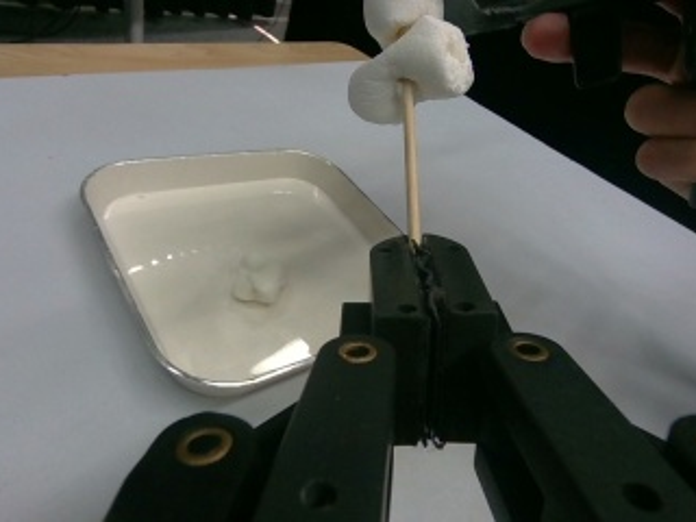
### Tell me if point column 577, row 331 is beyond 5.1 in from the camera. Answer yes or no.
yes

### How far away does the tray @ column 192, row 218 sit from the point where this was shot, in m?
Maybe 0.263 m.

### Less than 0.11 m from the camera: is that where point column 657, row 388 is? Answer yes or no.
no

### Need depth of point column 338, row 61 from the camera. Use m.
Maybe 0.521 m.

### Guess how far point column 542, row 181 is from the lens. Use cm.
About 44.2 cm from the camera.

